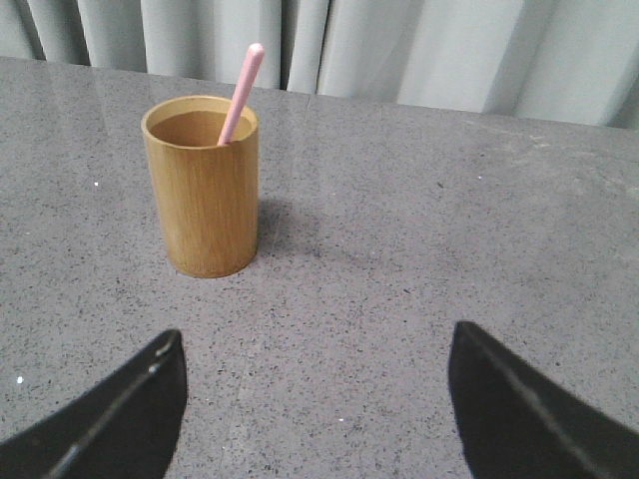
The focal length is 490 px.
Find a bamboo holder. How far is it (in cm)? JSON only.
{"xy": [203, 185], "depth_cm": 34.7}
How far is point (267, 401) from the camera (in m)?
0.33
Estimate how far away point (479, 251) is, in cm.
46.8
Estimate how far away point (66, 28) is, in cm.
69.3
